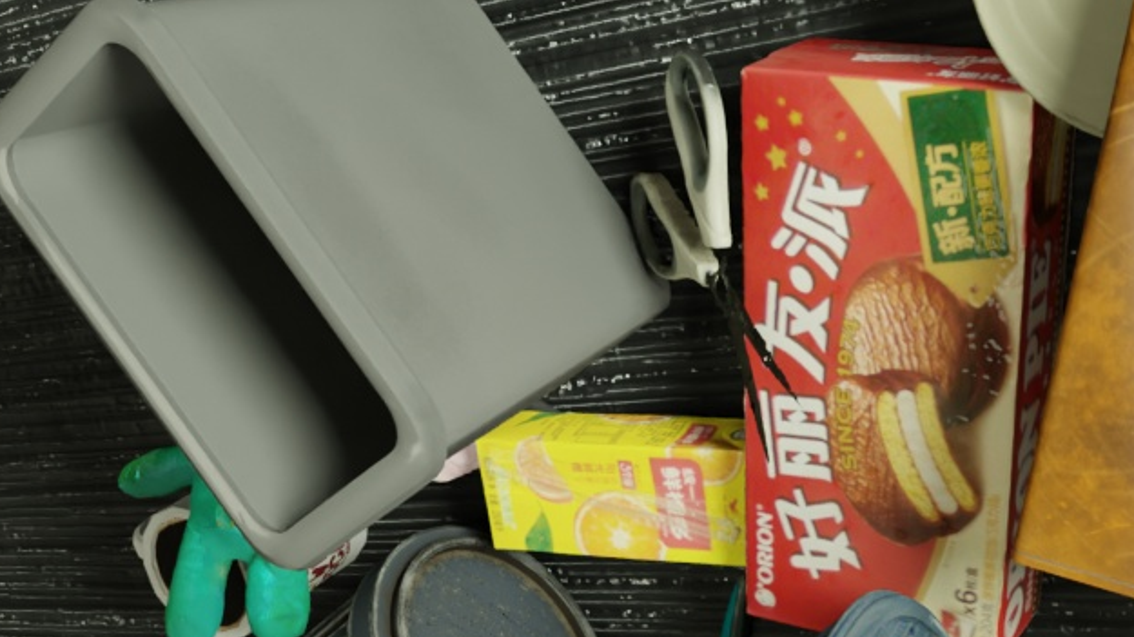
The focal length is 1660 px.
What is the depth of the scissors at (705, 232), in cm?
65.5
